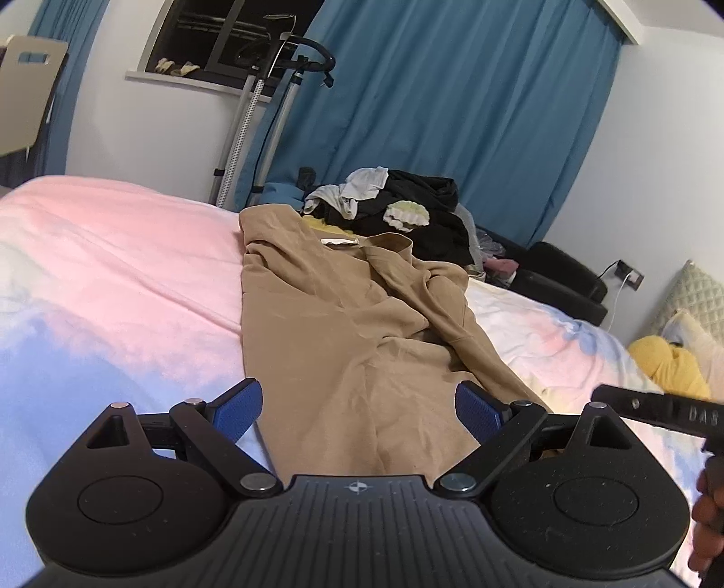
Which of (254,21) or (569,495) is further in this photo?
(254,21)

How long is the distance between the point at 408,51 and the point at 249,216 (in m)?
1.359

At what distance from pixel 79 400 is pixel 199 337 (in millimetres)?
114

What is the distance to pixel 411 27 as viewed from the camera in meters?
1.113

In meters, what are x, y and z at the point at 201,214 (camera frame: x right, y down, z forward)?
(-0.207, -0.118, 0.404)

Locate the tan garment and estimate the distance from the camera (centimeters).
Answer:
(344, 317), 31.5 centimeters

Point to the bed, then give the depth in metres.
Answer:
[113, 253], 0.271 metres

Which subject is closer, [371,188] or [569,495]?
[569,495]

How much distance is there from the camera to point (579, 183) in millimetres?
1635

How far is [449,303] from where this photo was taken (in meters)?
0.400

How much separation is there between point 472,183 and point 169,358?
163.4 centimetres

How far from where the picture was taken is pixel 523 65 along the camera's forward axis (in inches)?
49.29

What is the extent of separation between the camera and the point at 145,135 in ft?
3.796

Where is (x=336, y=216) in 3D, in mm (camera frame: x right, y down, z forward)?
(-73, -299, 1151)

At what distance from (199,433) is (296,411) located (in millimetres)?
149

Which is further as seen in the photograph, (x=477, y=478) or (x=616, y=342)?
(x=616, y=342)

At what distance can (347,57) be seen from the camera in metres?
1.146

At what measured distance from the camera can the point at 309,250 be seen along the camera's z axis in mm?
377

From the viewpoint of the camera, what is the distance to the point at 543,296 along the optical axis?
1.115m
